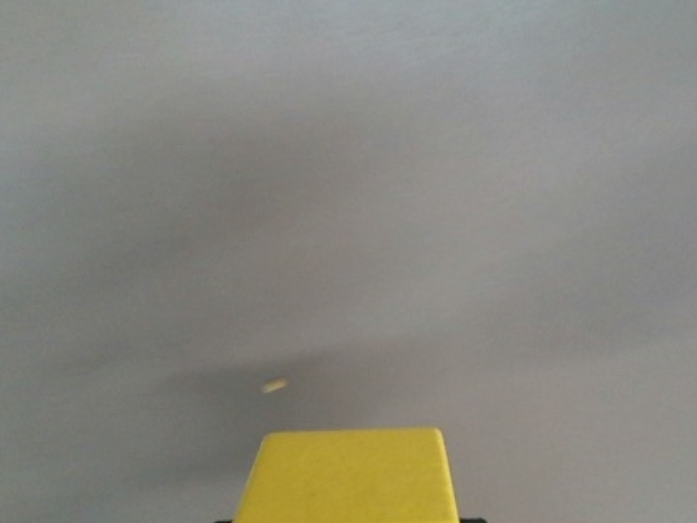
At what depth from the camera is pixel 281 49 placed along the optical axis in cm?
25.3

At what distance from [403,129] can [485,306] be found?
0.280 feet

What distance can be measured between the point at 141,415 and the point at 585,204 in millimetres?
220

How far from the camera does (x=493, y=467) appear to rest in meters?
0.311

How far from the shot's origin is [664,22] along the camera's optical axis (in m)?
0.250

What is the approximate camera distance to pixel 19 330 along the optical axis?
0.286 meters

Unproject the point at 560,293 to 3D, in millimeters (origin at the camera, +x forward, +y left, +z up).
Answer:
(283, -95, -14)

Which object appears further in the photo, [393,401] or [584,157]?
[393,401]

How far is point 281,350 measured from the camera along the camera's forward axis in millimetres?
291

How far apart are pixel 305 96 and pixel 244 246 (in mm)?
66

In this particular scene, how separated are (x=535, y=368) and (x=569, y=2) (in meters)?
0.155

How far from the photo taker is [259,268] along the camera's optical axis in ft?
0.915

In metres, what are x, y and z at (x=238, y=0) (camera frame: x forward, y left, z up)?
(0.248, 0.040, 0.095)

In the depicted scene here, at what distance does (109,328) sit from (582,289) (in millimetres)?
209

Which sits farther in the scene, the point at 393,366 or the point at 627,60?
the point at 393,366

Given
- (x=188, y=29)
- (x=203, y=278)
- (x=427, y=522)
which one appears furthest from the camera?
(x=203, y=278)

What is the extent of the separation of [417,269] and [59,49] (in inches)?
6.35

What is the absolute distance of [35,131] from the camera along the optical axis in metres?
0.261

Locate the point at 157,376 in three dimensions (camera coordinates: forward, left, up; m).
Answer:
(0.294, 0.086, -0.052)

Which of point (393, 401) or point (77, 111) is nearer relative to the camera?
point (77, 111)

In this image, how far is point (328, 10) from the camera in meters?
0.249

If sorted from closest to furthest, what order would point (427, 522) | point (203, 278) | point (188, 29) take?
point (427, 522), point (188, 29), point (203, 278)

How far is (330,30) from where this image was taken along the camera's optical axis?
251 millimetres
